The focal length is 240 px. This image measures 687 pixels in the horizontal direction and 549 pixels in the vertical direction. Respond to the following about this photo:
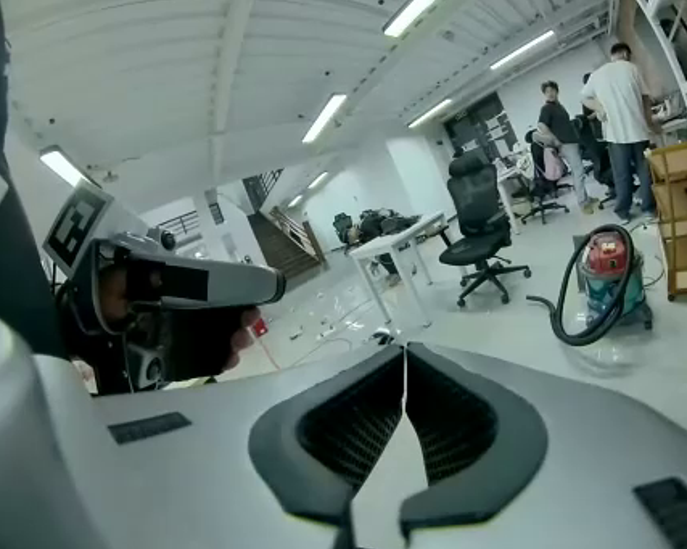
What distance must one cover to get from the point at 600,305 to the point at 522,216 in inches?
103.98

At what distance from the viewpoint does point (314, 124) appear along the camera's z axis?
3082 millimetres

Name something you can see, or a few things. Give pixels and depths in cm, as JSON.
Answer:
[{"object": "vacuum cleaner", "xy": [604, 271], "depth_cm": 72.9}]

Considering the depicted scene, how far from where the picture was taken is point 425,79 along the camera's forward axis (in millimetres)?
3401

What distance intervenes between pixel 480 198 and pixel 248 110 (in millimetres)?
3059

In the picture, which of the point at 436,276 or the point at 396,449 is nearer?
the point at 396,449

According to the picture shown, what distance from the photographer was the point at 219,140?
296.0 cm

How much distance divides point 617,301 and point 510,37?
183.63 inches

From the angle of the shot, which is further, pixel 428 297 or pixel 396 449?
pixel 428 297

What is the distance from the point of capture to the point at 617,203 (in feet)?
4.319

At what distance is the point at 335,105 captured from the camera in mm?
2706

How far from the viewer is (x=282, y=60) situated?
205.2 cm

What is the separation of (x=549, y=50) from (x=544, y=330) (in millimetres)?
5728

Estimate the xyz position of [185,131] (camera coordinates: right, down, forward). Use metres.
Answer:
(-2.091, -1.663, 2.614)

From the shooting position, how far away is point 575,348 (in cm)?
90.0

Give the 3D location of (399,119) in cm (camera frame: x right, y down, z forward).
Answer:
(117.1, -353.0, 475.8)

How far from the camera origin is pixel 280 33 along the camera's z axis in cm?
164.3

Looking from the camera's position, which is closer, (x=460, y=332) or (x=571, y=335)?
(x=571, y=335)
